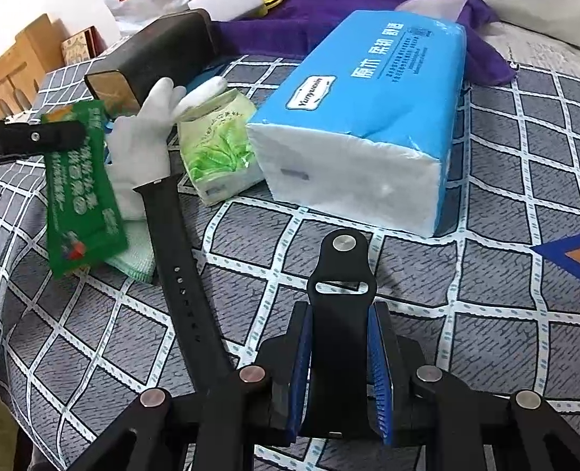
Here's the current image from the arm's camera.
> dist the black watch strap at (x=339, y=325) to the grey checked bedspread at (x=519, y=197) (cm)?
~12.5 cm
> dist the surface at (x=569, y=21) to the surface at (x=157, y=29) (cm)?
~48.5 cm
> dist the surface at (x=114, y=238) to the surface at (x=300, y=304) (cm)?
~11.9 cm
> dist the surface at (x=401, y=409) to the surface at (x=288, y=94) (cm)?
~13.6 cm
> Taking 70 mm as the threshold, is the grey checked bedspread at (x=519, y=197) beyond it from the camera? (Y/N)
Y
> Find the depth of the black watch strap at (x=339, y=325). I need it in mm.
~120 mm
